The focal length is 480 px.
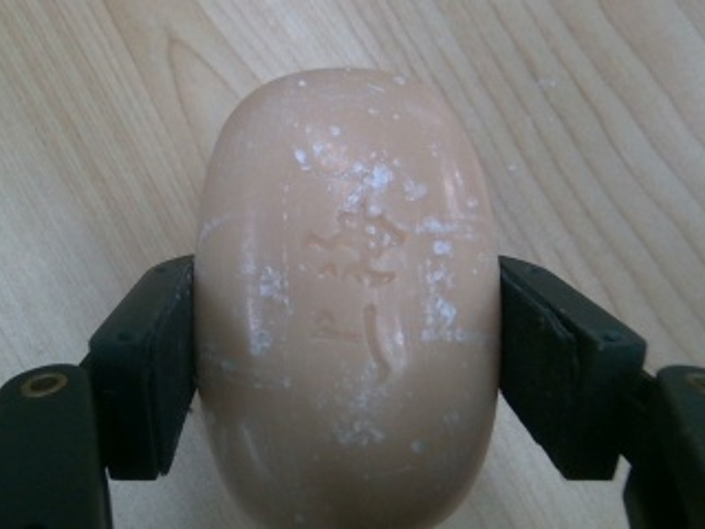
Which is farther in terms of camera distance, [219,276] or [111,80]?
[111,80]

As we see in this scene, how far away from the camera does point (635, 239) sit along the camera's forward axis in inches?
5.42

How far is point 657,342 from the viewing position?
13.5 cm

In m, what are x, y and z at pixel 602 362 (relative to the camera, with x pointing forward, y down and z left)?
(0.070, 0.014, -0.035)

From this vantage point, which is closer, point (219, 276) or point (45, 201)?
point (219, 276)

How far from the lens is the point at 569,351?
7.4 cm

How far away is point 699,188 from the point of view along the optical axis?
0.141 m

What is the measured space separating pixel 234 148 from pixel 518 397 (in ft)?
0.220

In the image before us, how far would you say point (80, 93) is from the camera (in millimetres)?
127

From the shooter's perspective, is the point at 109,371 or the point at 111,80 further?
the point at 111,80

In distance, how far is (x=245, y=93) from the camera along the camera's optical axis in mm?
132

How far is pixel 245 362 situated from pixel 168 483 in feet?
0.217

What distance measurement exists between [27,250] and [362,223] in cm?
10.0

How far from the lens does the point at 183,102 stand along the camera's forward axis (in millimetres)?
130

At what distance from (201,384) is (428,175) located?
0.178ft

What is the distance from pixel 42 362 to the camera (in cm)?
11.9

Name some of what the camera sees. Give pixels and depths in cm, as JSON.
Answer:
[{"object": "peach soap bar", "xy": [346, 298], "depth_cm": 7.7}]

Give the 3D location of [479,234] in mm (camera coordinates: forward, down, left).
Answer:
(85, -5, -22)
